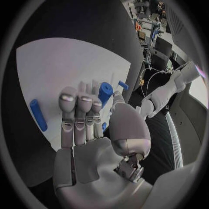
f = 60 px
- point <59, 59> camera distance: 6.8 cm
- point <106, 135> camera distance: 90.6 cm
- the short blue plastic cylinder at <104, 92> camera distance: 14.0 cm
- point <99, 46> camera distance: 10.8 cm
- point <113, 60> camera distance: 16.1 cm
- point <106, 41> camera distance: 11.6 cm
